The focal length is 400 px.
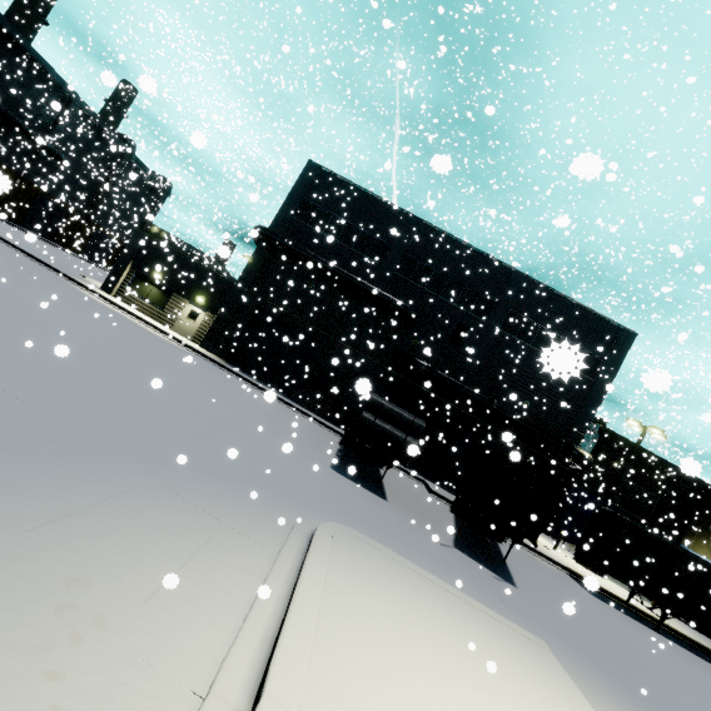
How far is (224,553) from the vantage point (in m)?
5.54

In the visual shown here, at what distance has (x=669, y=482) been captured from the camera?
35.7 meters

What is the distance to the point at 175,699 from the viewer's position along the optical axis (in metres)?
3.18

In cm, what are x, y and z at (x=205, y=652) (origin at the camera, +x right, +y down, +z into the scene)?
(-143, 285, 378)

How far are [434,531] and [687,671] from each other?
10.6 metres

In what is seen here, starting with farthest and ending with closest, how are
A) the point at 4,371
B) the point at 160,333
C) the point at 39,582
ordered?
the point at 160,333, the point at 4,371, the point at 39,582

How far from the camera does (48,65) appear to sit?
3974 centimetres

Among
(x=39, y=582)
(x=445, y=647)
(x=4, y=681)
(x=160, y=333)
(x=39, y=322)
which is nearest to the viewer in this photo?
(x=4, y=681)

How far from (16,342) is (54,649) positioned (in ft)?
28.4

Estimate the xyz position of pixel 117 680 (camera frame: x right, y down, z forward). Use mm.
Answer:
(-1865, 2540, 3072)

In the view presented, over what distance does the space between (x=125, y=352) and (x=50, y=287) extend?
843cm

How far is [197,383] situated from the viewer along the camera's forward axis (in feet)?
52.4

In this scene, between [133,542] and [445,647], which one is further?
[445,647]

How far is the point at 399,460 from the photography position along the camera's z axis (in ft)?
48.5

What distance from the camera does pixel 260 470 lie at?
32.7 feet

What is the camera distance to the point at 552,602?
13.2 metres

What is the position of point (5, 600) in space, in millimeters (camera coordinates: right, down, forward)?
(-2846, 1992, 3198)

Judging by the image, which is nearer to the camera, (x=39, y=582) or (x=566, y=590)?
(x=39, y=582)

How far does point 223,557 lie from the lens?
5.44 meters

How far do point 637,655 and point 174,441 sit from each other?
15514mm

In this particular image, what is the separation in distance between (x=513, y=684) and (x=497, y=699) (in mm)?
858

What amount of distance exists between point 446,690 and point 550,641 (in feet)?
20.9

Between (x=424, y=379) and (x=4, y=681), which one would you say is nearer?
(x=4, y=681)
